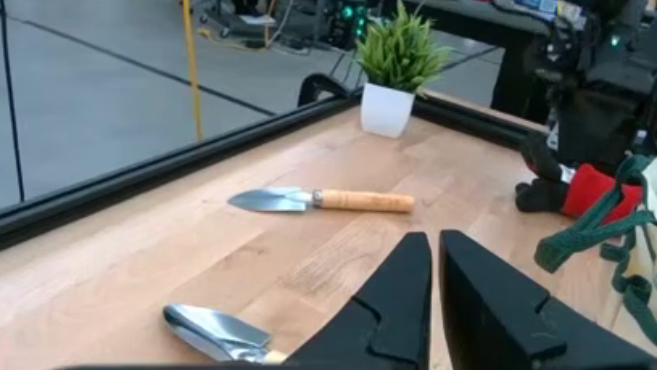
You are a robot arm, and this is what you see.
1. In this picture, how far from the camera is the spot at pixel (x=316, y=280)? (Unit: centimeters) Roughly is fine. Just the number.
40
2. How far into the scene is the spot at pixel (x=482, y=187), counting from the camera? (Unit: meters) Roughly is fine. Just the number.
0.60
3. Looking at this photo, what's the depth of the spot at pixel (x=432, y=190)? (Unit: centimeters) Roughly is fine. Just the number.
57
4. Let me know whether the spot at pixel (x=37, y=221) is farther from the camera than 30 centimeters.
Yes
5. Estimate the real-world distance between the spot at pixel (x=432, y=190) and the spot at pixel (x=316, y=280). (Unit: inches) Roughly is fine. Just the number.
9
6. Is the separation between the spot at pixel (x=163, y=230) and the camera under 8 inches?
No
